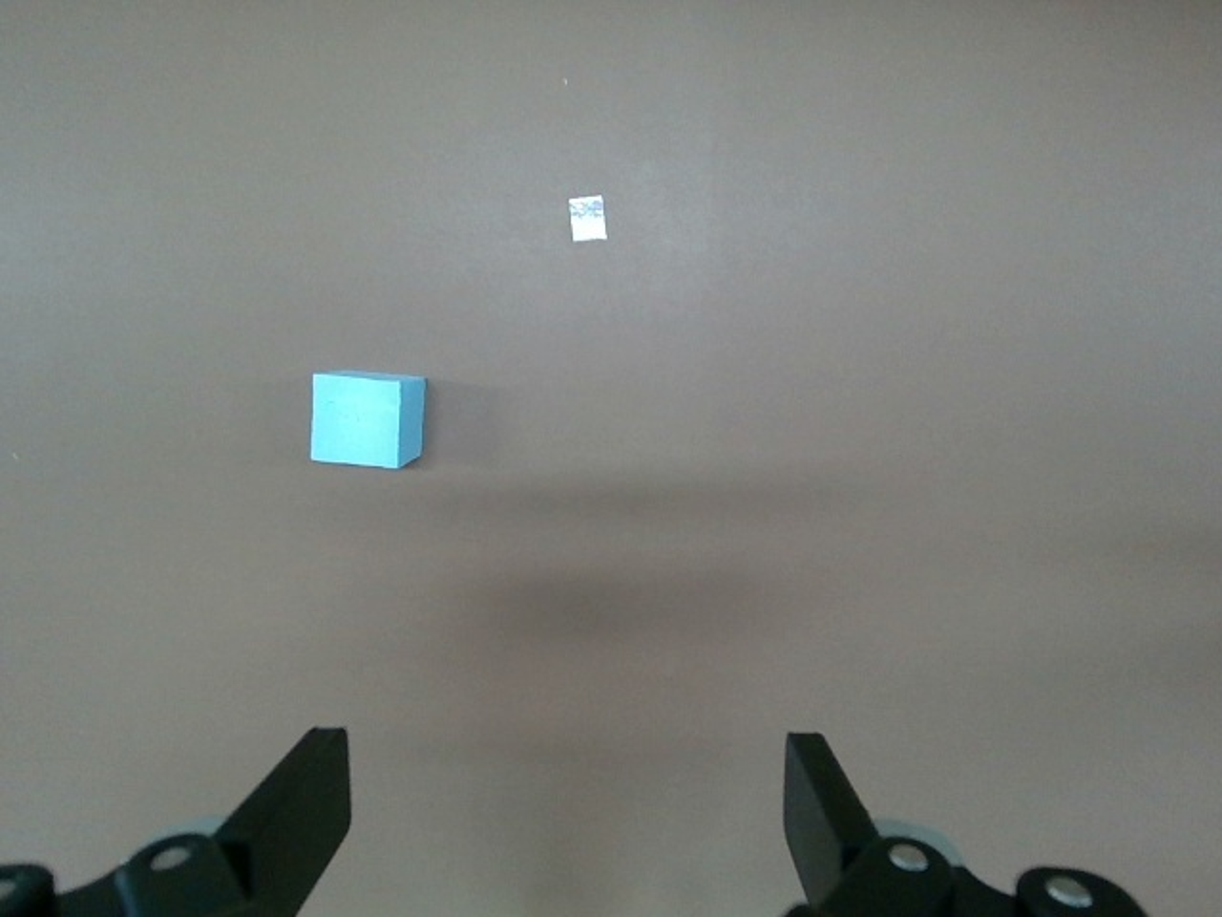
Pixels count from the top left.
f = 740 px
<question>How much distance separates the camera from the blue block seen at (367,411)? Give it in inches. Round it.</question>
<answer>20 inches</answer>
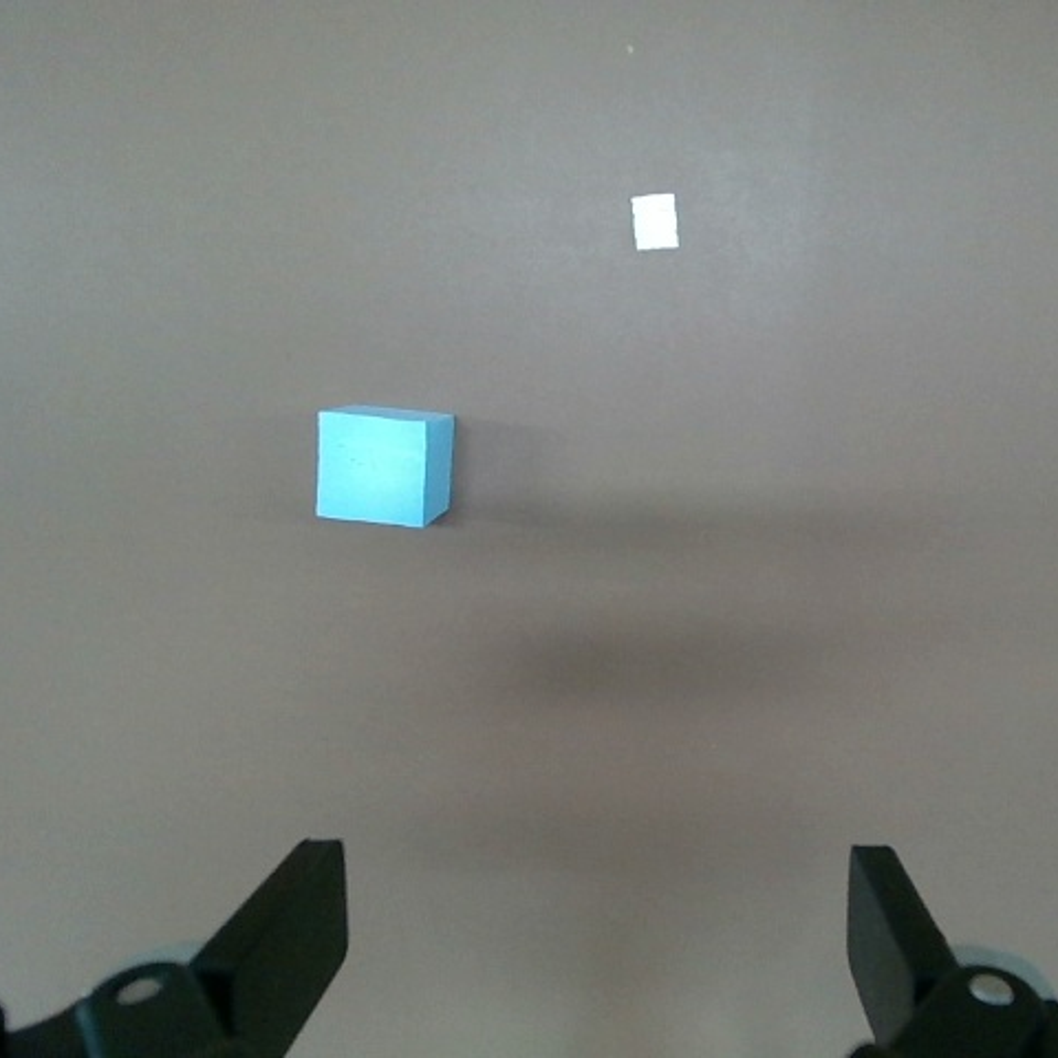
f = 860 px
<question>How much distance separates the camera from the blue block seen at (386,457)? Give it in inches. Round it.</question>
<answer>19 inches</answer>
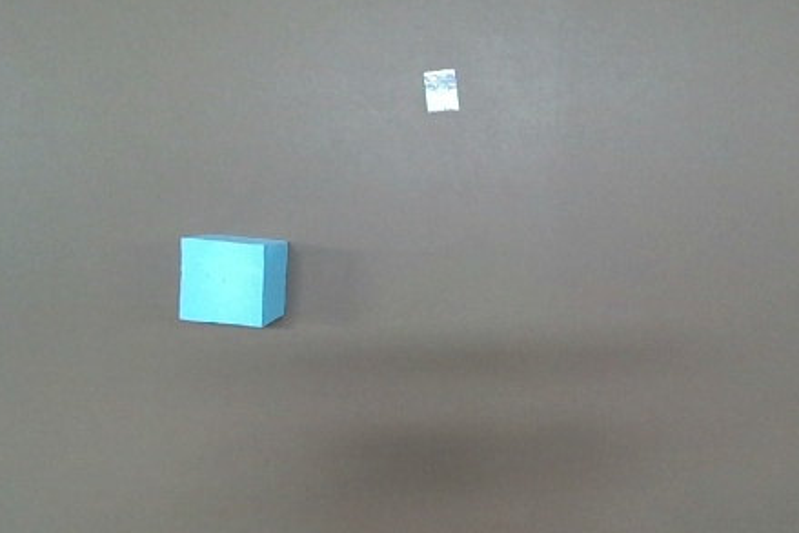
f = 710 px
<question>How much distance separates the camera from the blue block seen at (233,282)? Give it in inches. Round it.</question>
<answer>20 inches</answer>
